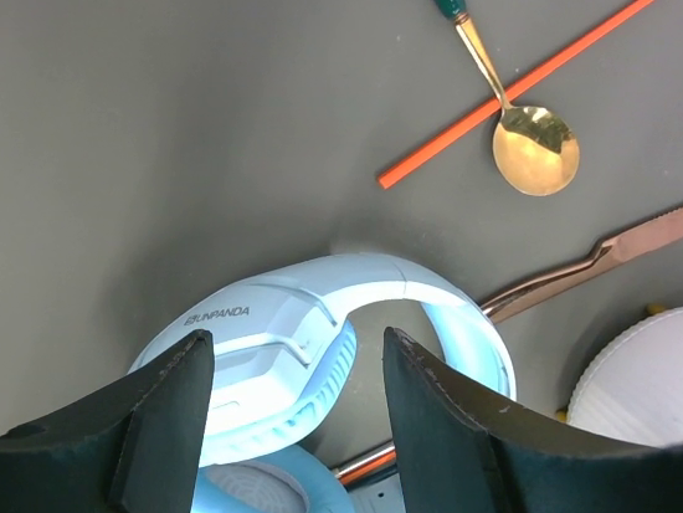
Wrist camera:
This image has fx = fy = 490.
- Question for the scene: gripper goes 8 cm ahead in its facing direction — is the gold spoon still beyond it?
- Yes
- How far forward must the end effector still travel before its fingertips draw even with the orange chopstick at (390, 177)?
- 12.7 cm forward.
- Align with the gold spoon: left or right?
- I'd say right.
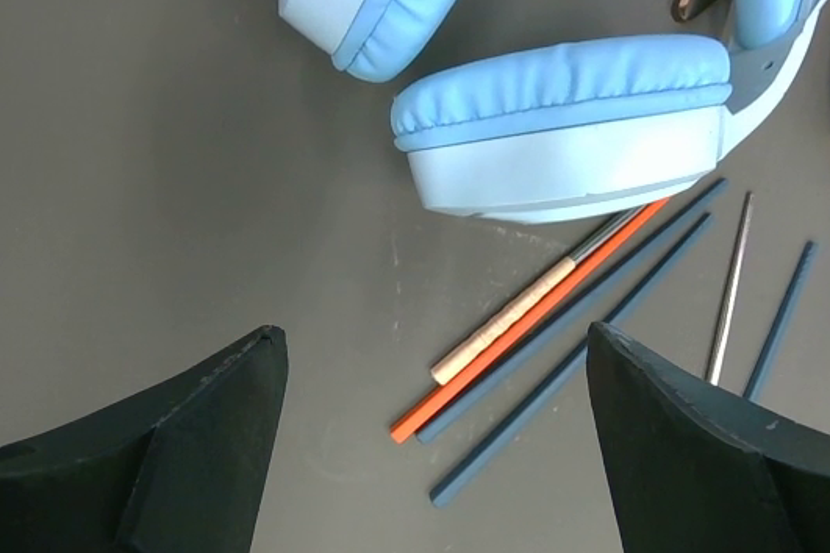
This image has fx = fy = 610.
- Question for the scene: gripper goes 10 cm ahead in its facing direction — is the headphones still beyond it?
- No
- How far forward must the end effector still travel before its fingertips draw even with the orange chopstick?
- 4.6 cm forward.
- Align with the headphones: left or right?
- I'd say right.
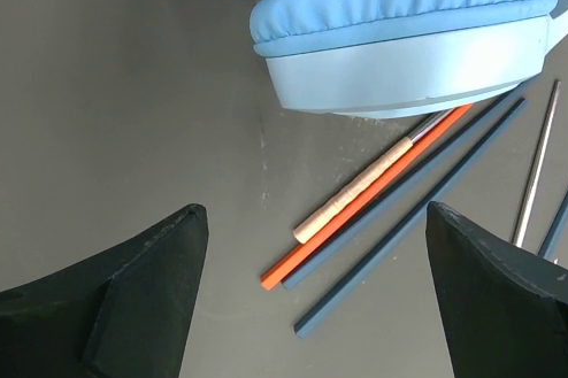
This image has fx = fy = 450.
- Question for the scene: gripper goes 8.1 cm ahead in its facing direction — is the headphones still beyond it?
- No
- How far forward must the end effector still travel before its fingertips draw even with the orange chopstick?
- 3.0 cm forward.
- Align with the headphones: left or right?
- I'd say right.
